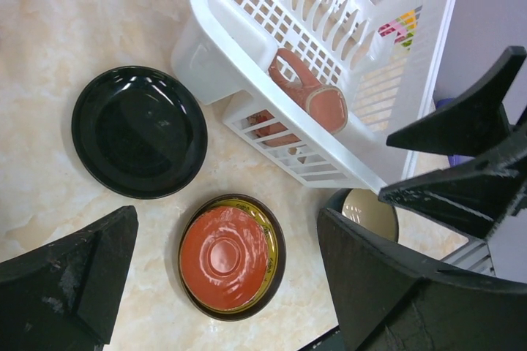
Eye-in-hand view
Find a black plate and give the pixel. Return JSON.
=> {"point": [139, 131]}
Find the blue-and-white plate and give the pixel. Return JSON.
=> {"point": null}
